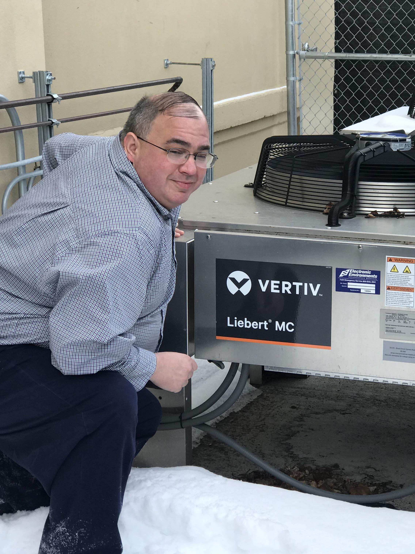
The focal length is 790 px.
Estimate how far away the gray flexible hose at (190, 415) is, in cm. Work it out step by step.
Edges: (161, 430), (247, 364)
True size ≈ 32.5 cm
Apparent size = √((247 - 161)² + (430 - 364)²) = 108 px
Distance from the camera = focal length × true size / apparent size = 790 × 32.5 / 108 = 237.7 cm
